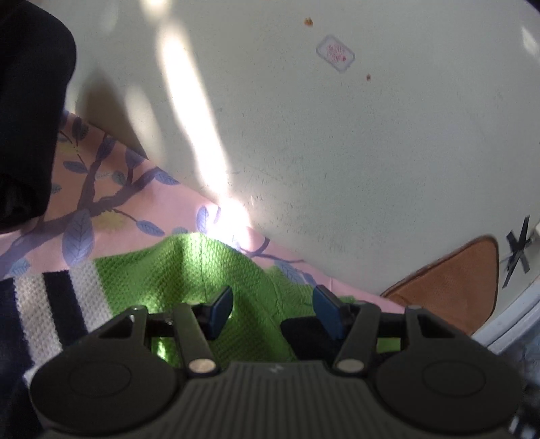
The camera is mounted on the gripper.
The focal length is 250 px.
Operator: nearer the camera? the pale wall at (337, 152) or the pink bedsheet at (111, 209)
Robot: The pink bedsheet
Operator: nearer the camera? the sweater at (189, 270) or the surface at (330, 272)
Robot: The sweater at (189, 270)
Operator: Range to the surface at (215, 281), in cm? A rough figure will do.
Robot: About 17 cm
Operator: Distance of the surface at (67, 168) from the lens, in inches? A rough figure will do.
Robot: About 7 in
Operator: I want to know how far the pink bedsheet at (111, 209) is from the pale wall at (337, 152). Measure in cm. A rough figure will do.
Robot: About 21 cm
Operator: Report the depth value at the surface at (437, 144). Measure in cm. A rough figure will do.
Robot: About 23 cm
